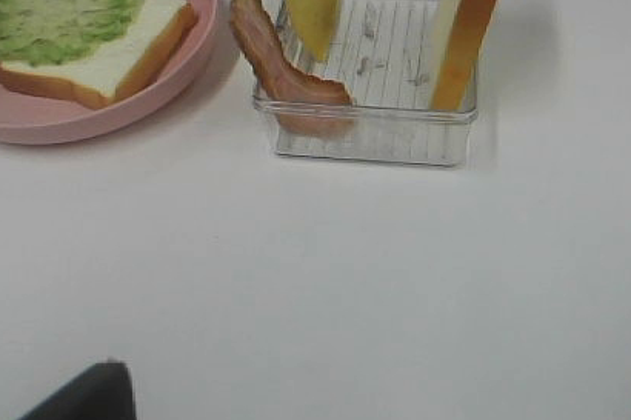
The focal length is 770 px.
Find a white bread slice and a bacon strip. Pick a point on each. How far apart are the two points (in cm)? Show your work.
White bread slice: pixel (123, 63), depth ≈ 50.7 cm
Bacon strip: pixel (288, 85), depth ≈ 46.0 cm
Gap across the image ≈ 11.5 cm
Depth gap = 50.7 - 46.0 = 4.7 cm
Straight-line distance = √(gap across the image² + depth gap²) = √(11.5² + 4.7²) = 12.4 cm
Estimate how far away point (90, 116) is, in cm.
46.9
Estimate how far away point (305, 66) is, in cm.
53.4
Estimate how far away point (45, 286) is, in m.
0.425
